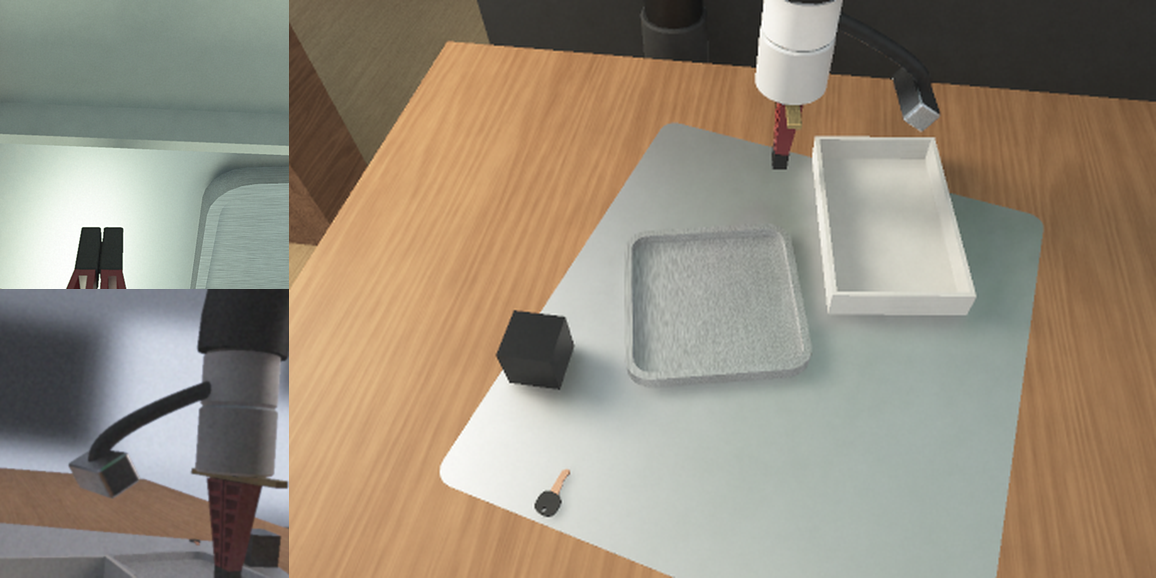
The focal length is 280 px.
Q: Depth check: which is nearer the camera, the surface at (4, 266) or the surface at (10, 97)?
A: the surface at (10, 97)
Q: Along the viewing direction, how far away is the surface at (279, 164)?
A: 164mm
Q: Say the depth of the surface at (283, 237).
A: 198mm
